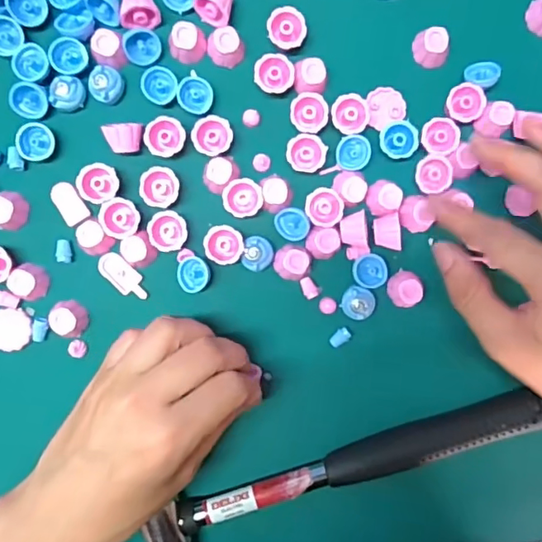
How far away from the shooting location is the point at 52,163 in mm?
299

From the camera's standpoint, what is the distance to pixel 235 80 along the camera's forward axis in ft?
0.99

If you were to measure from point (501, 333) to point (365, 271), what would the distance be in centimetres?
8.0

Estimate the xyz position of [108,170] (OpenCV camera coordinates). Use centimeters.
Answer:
(-8.6, -5.3, 28.9)

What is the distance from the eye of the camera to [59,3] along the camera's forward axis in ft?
0.94

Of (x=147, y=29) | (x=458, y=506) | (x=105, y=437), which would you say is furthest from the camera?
(x=458, y=506)

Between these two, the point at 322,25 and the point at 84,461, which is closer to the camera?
the point at 84,461

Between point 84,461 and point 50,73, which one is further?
point 50,73

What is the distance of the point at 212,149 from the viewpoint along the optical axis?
0.29m

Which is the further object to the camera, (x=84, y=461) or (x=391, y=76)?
(x=391, y=76)

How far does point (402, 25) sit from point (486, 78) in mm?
56

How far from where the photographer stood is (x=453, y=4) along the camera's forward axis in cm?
30.9

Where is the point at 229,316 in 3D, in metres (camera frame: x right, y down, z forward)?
(-0.024, 0.026, 0.308)

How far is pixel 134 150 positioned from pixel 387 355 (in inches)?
7.10

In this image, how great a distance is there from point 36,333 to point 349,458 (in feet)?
0.61

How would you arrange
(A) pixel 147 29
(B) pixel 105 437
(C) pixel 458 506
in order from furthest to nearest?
(C) pixel 458 506 > (A) pixel 147 29 > (B) pixel 105 437

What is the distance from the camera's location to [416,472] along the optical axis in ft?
1.07

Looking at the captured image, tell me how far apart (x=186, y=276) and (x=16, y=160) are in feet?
0.36

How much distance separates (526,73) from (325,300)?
17.4cm

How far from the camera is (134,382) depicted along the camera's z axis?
0.24 m

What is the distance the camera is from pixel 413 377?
1.017 feet

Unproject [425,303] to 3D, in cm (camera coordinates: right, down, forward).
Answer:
(8.9, 1.9, 31.0)

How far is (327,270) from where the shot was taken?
30.7cm
